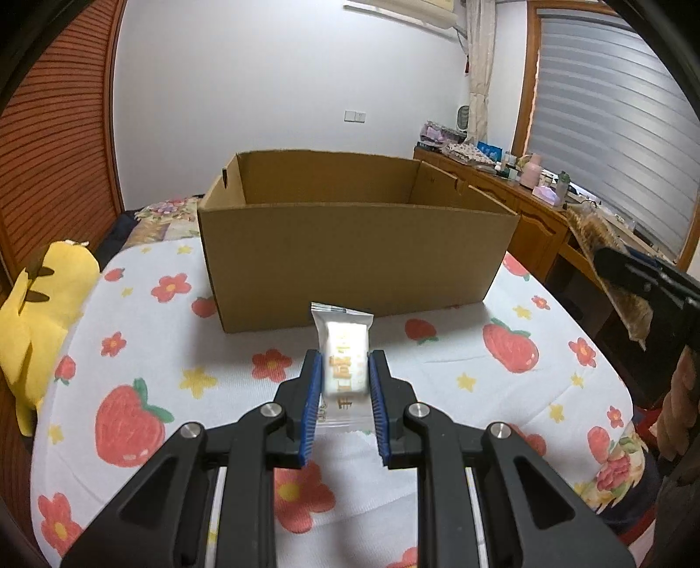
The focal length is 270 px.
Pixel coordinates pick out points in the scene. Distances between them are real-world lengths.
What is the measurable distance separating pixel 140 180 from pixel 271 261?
7.251 ft

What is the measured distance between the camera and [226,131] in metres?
1.571

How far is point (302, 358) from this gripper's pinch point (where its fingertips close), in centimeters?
10.2

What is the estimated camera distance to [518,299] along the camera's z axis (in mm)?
332

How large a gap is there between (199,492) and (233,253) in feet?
0.532

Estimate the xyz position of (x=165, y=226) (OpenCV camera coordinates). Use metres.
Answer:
(-0.735, -0.253, 0.879)

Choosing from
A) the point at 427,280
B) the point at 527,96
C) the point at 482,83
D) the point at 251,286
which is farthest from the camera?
the point at 482,83

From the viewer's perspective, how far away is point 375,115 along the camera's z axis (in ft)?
6.001

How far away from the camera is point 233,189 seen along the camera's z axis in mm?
285

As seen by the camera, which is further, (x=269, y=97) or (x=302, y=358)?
(x=269, y=97)

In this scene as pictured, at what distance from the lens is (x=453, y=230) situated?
0.224 meters

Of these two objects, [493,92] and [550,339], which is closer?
[550,339]

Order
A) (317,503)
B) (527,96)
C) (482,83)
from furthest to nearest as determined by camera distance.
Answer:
(482,83), (527,96), (317,503)

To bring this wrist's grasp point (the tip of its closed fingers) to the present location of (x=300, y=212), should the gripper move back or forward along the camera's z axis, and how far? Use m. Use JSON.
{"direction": "forward", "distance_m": 0.045}

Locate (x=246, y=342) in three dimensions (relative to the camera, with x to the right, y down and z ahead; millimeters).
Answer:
(-92, 48, 227)

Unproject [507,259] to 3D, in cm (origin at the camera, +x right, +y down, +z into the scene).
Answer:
(29.2, -5.5, 42.7)

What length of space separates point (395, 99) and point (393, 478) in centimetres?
236.7

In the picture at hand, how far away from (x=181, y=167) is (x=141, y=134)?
466mm

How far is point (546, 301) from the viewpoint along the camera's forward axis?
338 millimetres

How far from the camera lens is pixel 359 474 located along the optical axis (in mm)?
148

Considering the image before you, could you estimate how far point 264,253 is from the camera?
0.189 metres

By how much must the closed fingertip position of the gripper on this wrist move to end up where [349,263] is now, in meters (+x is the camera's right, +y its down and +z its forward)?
(0.001, -0.056, 0.087)

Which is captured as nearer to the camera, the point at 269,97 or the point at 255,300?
the point at 255,300

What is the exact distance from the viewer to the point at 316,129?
1787 millimetres

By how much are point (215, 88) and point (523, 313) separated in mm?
2126

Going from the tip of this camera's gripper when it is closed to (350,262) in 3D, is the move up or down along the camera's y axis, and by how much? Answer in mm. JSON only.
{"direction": "up", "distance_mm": 57}

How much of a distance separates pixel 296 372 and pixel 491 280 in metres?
0.246
